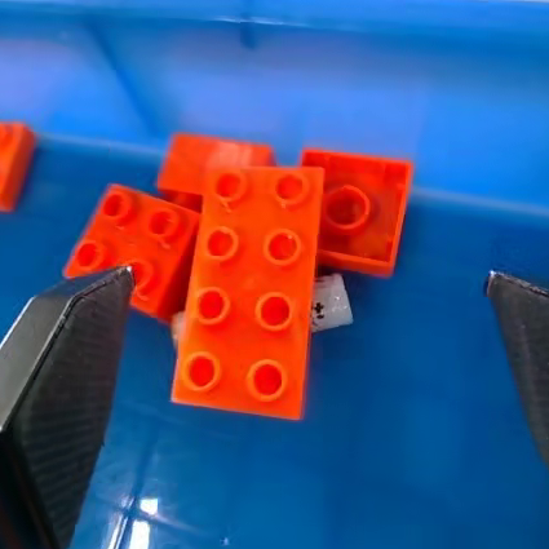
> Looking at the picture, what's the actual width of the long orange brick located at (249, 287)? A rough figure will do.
1 inch
